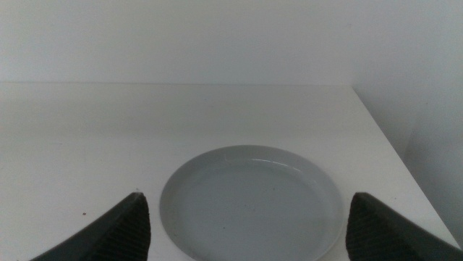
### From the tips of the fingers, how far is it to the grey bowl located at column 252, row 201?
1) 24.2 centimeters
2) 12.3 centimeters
1) 24.2 centimeters

